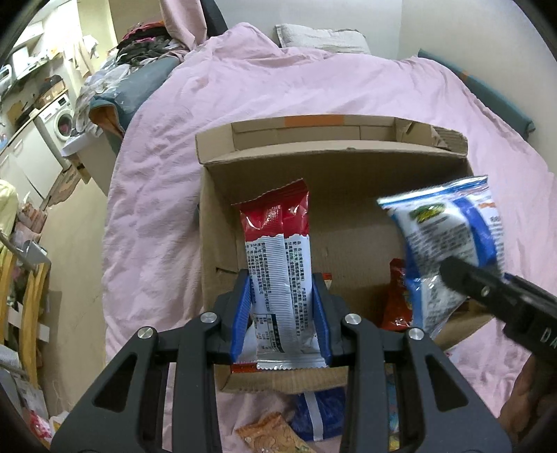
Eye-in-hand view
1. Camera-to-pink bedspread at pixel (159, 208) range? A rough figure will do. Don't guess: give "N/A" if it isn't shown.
I'd estimate 12 inches.
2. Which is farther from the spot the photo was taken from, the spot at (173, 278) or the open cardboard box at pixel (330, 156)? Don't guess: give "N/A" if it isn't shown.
The spot at (173, 278) is the more distant one.
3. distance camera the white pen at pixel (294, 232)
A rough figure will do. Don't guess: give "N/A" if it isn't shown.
N/A
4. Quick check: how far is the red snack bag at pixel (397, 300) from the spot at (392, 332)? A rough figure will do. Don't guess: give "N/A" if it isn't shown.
About 6 inches, straight-line.
